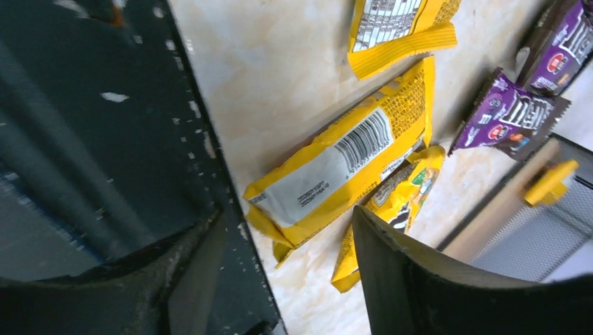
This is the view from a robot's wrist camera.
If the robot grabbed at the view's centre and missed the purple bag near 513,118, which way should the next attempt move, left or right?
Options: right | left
right
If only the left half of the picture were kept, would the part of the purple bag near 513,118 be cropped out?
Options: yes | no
yes
